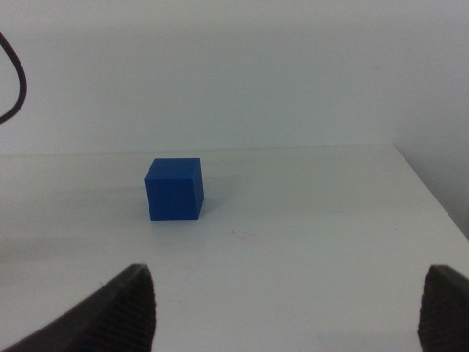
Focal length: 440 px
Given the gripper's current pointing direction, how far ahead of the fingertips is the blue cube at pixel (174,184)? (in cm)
32.4
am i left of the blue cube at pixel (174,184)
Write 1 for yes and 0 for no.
0
